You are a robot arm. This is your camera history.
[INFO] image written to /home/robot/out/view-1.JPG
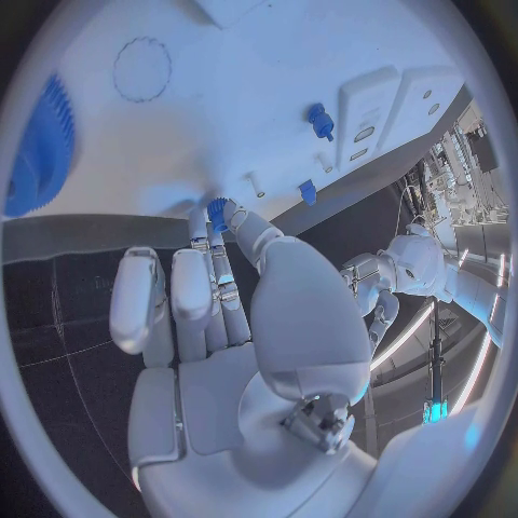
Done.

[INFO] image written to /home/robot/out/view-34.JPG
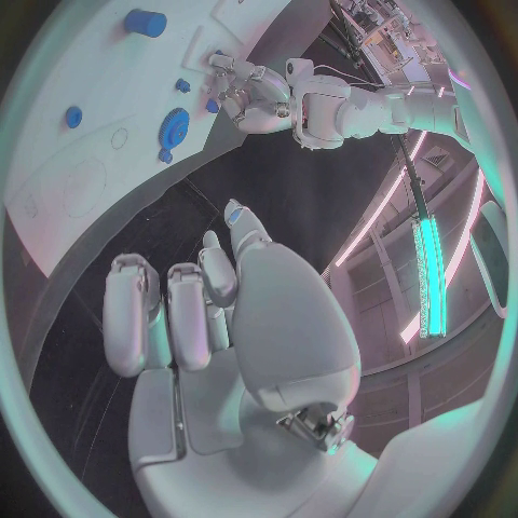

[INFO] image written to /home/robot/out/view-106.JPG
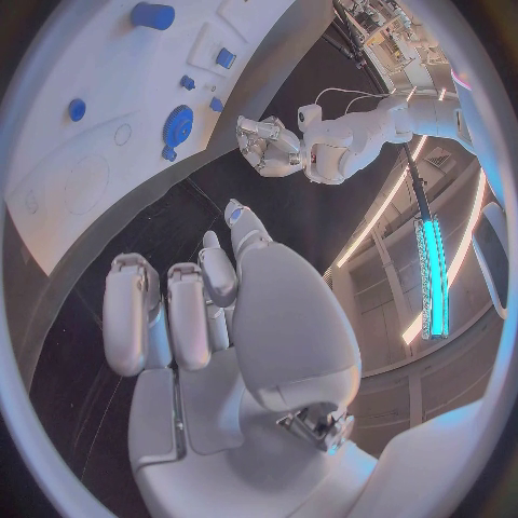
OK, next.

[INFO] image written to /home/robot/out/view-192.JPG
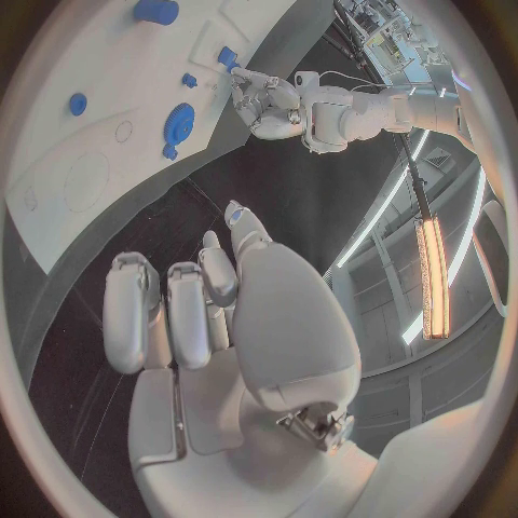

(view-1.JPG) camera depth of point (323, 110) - 2.9 in.
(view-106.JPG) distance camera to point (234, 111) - 13.1 in.
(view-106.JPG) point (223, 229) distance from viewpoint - 37.3 in.
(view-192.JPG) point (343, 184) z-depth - 37.4 in.
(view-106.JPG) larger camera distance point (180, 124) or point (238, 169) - Point (238, 169).
